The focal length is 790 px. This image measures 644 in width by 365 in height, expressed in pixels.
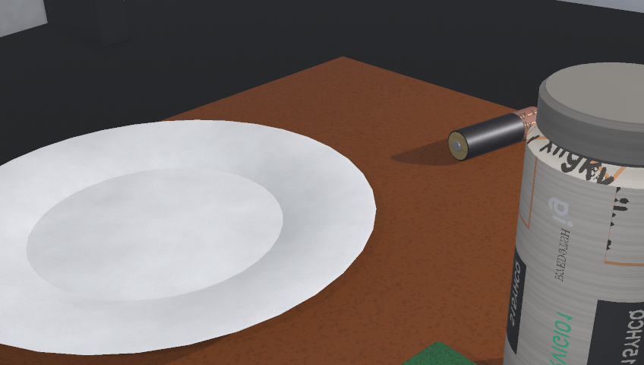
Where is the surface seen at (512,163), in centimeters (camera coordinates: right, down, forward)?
(12.5, -1.3, 51.9)

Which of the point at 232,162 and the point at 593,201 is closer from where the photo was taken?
the point at 593,201

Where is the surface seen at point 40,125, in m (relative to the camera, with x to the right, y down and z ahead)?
(-0.953, -0.194, 2.674)

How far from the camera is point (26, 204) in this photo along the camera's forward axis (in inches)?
18.55

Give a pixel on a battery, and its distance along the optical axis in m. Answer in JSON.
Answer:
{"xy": [491, 134], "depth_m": 0.520}

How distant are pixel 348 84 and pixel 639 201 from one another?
16.71 inches

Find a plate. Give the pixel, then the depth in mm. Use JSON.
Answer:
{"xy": [171, 234], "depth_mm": 444}

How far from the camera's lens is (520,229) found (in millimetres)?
286

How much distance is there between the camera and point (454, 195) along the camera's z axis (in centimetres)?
48.3

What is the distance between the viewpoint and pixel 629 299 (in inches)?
10.35

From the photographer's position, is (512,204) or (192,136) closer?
(512,204)

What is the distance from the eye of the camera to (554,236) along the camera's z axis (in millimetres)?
266

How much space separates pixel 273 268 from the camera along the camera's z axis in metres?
0.402

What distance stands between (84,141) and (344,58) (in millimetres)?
265

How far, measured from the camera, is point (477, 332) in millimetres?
368

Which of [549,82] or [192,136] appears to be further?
[192,136]

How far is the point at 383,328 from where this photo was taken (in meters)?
0.372

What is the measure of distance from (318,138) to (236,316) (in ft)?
0.736

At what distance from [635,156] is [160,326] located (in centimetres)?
21.8
